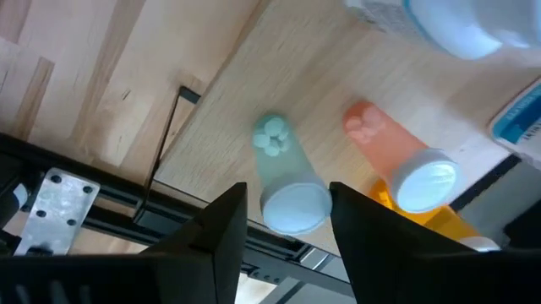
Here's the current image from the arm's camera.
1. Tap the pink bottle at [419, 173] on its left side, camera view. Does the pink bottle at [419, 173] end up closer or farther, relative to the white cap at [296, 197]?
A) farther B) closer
A
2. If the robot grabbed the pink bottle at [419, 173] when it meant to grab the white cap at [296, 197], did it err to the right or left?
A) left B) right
B
